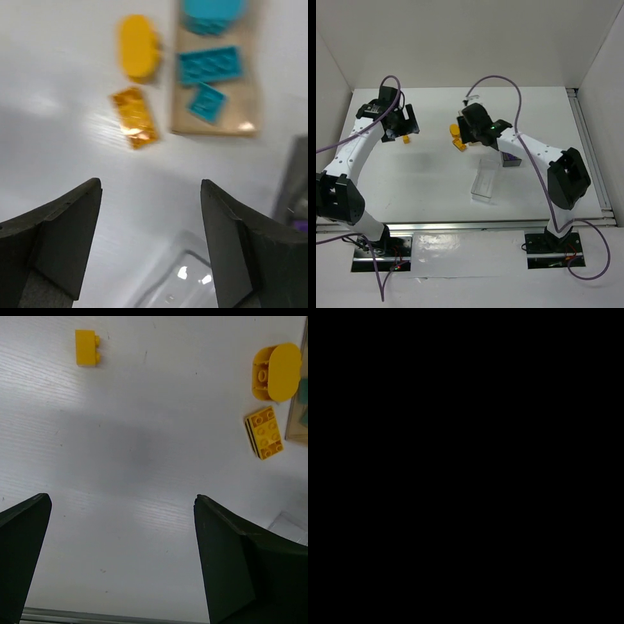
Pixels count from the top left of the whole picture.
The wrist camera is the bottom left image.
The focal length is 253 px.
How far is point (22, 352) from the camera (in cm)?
26.6
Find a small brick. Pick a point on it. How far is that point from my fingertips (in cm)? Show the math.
Where the fingertips would meet: at (116, 500), depth ≈ 14.9 cm
Small brick: at (87, 346), depth ≈ 24.7 cm
Ahead = object depth - fingertip depth = 24.7 - 14.9 = 9.8 cm
Right of the fingertips ≈ -3.3 cm
Down from the fingertips ≈ -14.0 cm
Distance = √(ahead² + right² + down²) = √(9.8² + (-3.3)² + (-14.0)²) = 17.4 cm
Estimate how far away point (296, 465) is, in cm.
35.9
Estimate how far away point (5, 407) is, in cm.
28.1
